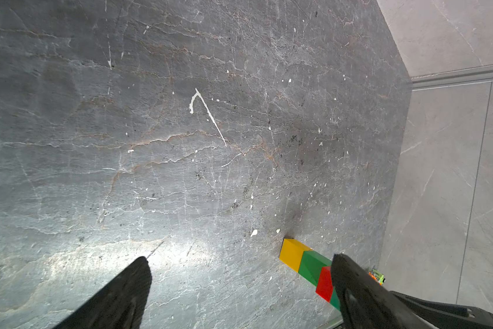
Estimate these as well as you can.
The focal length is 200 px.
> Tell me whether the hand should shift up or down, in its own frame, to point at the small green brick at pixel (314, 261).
Down
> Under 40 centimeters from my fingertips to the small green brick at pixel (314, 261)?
Yes
